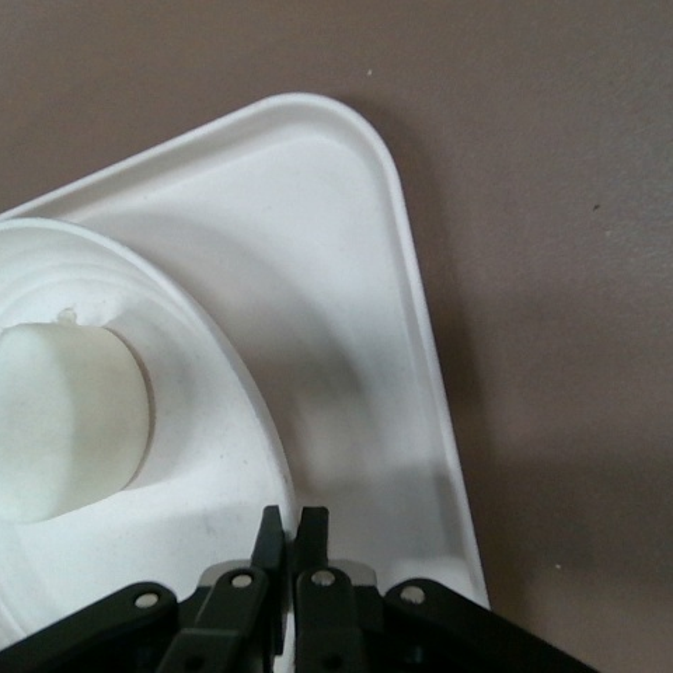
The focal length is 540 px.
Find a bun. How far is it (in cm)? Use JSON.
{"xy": [63, 422], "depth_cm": 16.6}
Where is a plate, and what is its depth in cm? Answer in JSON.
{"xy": [218, 464], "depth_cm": 18.5}
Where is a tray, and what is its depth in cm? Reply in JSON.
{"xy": [370, 352], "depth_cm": 16.0}
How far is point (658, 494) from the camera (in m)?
0.135
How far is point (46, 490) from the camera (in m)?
0.167
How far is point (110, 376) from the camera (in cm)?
18.2
